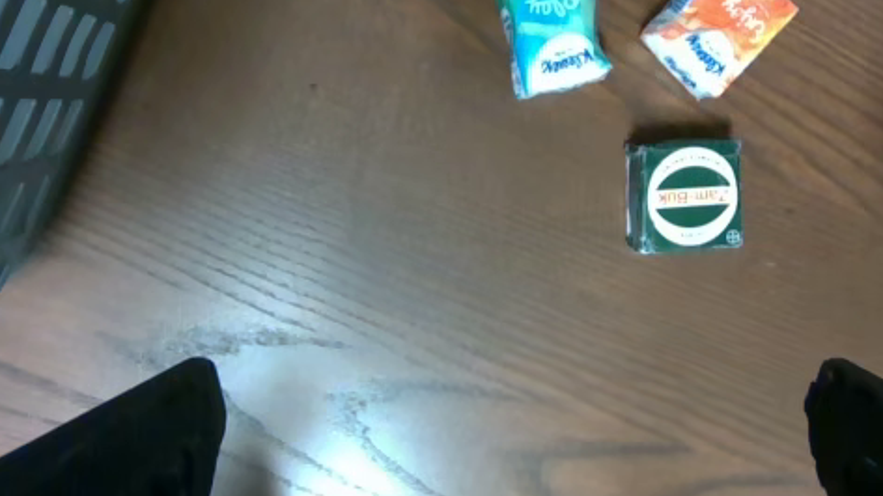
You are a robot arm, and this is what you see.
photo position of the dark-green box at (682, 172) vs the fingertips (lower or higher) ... higher
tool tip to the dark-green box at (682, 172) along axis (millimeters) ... 237
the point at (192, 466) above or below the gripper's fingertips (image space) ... below
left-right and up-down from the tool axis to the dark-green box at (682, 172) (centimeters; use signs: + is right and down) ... [9.6, 7.3]
